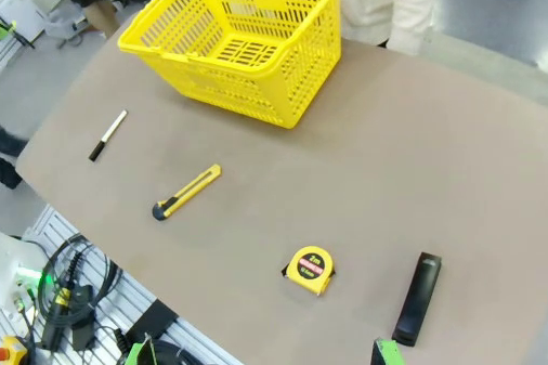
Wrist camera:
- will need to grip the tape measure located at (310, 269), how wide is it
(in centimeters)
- Looks like 6.0 cm.
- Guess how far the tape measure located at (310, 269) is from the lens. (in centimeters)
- Looks like 53.5 cm.
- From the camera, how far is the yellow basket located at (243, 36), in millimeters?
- Approximately 781 mm.
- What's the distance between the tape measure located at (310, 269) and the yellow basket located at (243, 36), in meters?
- I'd say 0.539 m.
